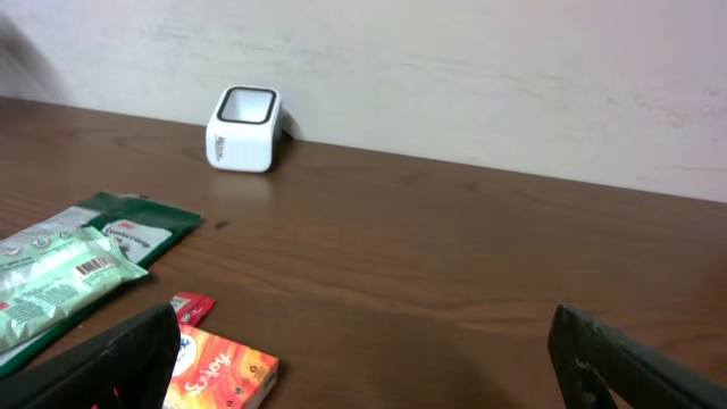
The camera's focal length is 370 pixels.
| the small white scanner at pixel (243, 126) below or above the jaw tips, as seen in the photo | Above |
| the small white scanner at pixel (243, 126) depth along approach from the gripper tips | 407 millimetres |
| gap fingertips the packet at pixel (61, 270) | 291 millimetres |
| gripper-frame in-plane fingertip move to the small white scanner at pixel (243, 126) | Left 155 millimetres / down 38 millimetres |
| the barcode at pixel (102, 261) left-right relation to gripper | Left |
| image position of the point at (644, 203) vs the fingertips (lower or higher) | Higher |
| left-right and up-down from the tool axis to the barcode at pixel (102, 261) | Left 208 millimetres / down 94 millimetres |
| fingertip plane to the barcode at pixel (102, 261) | 174 millimetres |
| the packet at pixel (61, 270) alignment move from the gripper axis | Left 227 millimetres / down 91 millimetres |
